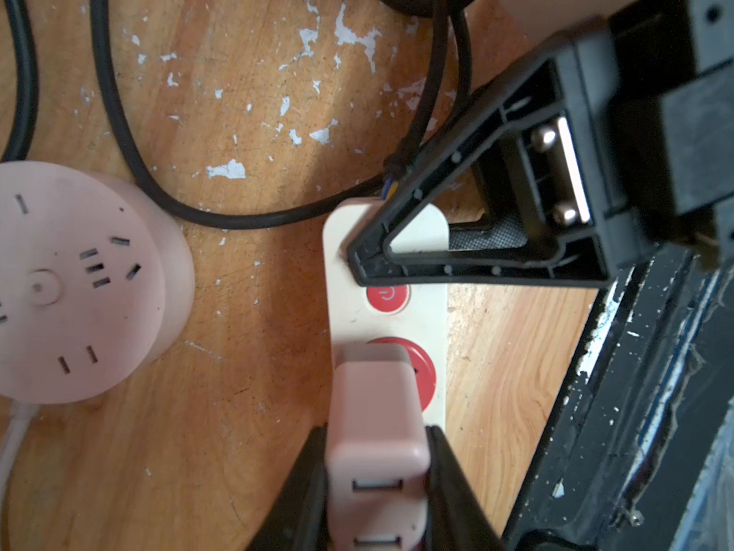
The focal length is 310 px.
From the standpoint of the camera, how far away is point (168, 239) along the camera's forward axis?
14.8 centimetres

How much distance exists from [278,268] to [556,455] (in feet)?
0.696

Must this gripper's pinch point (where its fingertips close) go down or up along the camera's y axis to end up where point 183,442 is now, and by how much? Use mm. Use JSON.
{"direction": "down", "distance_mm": 40}

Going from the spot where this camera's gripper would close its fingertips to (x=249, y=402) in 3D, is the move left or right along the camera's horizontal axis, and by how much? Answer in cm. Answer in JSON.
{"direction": "left", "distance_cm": 6.9}

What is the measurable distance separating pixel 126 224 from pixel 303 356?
104mm

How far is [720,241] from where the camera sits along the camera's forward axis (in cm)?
8.2

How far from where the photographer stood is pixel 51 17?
148mm

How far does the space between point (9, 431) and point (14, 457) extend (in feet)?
0.048

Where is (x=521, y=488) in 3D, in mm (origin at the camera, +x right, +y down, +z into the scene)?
(103, 132, 206)

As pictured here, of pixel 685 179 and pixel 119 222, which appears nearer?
pixel 685 179

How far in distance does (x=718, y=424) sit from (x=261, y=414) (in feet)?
1.010

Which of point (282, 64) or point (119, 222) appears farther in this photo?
point (282, 64)

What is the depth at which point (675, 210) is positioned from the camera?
0.261ft

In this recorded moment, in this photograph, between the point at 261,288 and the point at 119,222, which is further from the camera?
the point at 261,288

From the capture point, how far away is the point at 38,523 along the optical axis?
17.6 centimetres

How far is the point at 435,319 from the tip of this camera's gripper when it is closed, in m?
0.044

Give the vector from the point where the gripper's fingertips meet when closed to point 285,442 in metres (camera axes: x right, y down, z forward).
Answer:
(-0.050, 0.044, 0.088)

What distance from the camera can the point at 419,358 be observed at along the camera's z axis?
0.115 m

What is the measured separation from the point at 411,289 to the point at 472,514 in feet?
0.205

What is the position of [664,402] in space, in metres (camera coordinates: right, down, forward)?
(0.202, 0.081, 0.208)

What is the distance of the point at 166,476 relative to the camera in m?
0.180

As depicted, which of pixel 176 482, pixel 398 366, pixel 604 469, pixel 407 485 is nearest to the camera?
pixel 407 485

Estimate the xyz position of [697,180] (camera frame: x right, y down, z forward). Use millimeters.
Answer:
(84, -23, 77)

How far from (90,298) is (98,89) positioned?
9.8 centimetres

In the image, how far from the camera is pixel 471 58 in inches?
6.62

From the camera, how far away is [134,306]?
0.139 metres

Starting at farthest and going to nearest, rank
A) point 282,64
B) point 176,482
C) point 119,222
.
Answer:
1. point 176,482
2. point 282,64
3. point 119,222
